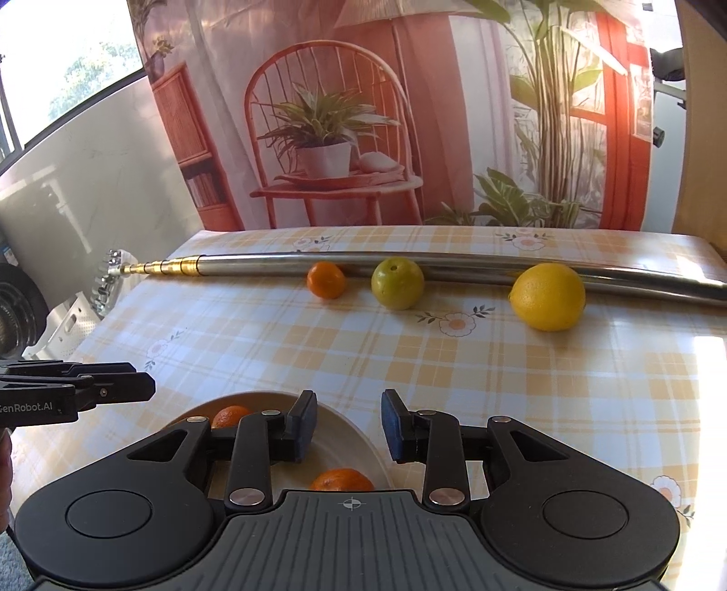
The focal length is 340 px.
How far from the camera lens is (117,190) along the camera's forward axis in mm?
1021

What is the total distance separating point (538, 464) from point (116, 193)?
1441 mm

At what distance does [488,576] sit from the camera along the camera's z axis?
3.6 cm

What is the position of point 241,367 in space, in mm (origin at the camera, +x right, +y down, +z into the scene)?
(-98, 45, 297)

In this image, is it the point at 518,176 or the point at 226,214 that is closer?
the point at 518,176

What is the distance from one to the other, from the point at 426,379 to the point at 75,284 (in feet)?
4.91

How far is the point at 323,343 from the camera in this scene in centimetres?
29.7

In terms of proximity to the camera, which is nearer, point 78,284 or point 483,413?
point 483,413

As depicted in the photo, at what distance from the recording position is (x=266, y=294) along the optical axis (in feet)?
1.25

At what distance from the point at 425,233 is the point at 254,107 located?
0.58m

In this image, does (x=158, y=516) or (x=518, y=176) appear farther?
(x=518, y=176)

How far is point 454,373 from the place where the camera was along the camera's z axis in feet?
0.79

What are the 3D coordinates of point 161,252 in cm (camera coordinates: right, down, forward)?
(-76.7, -26.6, 122.4)

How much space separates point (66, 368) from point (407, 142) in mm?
686

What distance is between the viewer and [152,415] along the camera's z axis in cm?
27.1

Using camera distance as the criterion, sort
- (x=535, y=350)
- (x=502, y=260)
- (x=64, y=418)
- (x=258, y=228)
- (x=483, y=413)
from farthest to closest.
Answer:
(x=258, y=228)
(x=502, y=260)
(x=535, y=350)
(x=483, y=413)
(x=64, y=418)

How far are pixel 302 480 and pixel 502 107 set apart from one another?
65.8cm

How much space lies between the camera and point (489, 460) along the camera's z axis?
7.8 cm

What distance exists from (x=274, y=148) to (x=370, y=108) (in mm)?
275

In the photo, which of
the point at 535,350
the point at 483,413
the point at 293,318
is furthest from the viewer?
the point at 293,318

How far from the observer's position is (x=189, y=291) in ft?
1.42

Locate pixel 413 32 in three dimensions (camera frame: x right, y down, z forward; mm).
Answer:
(121, -528, 454)

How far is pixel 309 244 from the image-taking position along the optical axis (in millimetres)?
457
